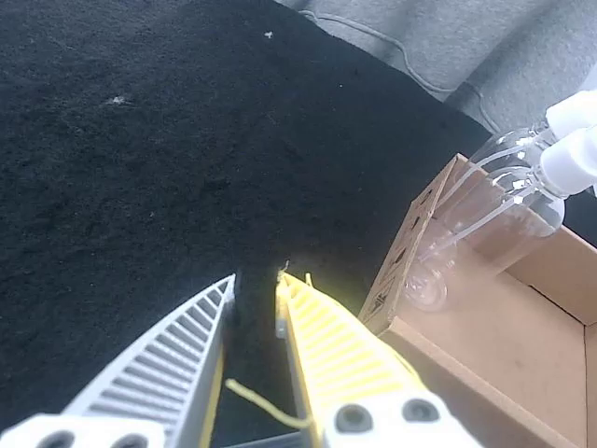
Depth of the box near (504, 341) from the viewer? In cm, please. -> 26.9 centimeters
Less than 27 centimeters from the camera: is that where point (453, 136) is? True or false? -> false
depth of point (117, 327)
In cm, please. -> 19.7 centimeters
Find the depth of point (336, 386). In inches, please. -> 3.5 inches
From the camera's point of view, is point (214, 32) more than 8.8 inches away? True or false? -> true
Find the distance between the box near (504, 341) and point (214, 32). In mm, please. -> 332 millimeters
